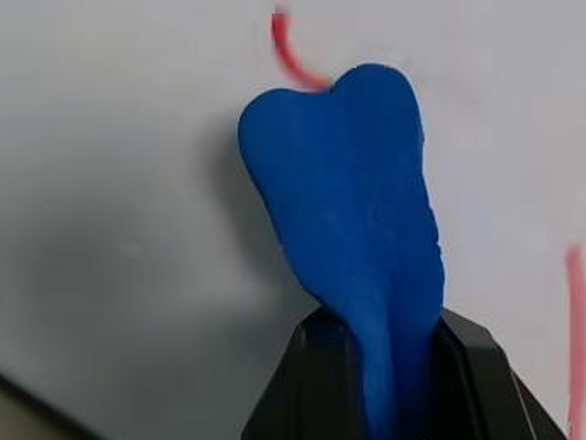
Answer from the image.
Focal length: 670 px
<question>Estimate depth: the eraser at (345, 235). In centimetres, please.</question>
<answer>11.7cm</answer>
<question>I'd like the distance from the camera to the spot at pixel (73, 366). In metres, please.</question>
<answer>0.165m</answer>
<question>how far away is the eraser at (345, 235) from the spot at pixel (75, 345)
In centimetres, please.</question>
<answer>8.2cm</answer>
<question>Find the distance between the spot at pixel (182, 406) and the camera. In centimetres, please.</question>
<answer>15.8cm</answer>
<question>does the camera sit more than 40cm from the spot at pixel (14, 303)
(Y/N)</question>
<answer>N</answer>
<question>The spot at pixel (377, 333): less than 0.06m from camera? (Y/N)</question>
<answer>N</answer>
